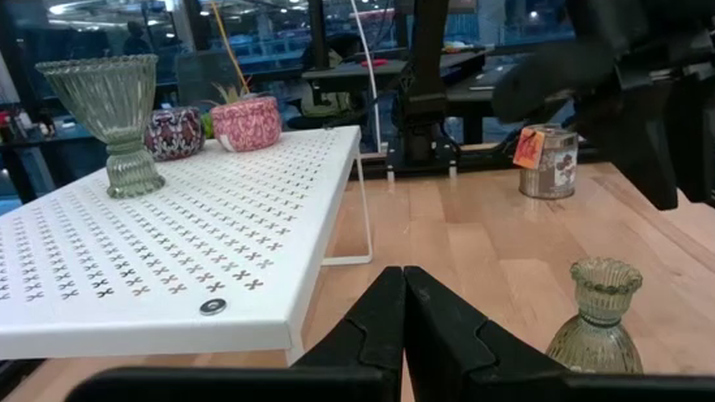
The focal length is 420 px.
### Say the depth of the spot at (181, 122). Measure in inches. Number only.
14.6

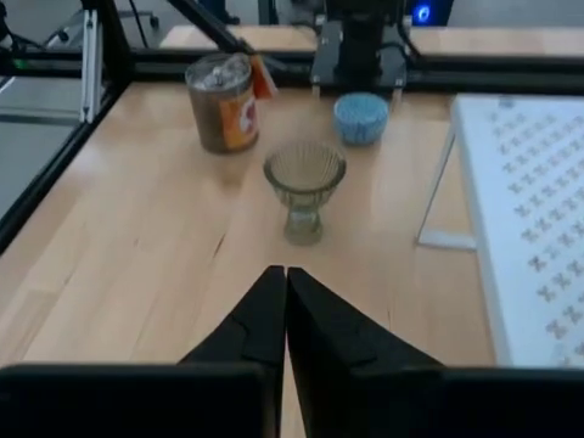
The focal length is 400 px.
### Say the depth of the spot at (352, 319). Measure in inches. Number only.
3.0

